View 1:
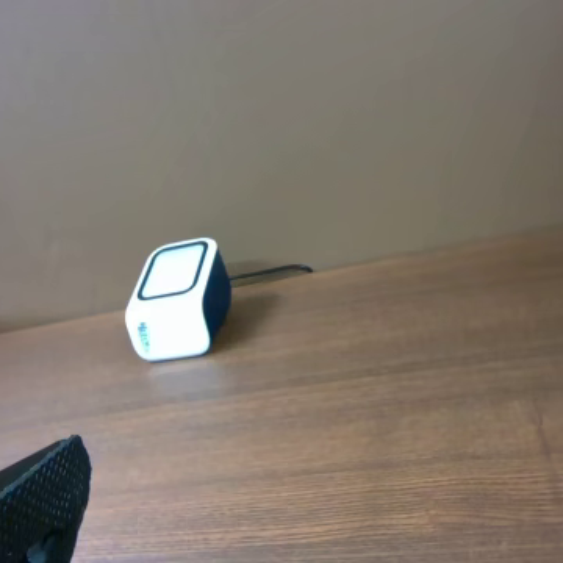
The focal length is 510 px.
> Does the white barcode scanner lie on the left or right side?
left
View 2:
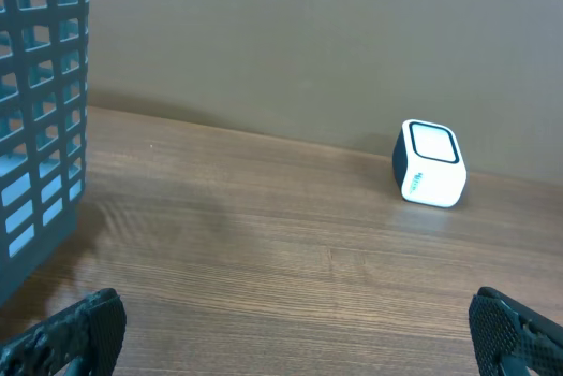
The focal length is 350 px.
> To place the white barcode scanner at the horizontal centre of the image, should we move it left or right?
left
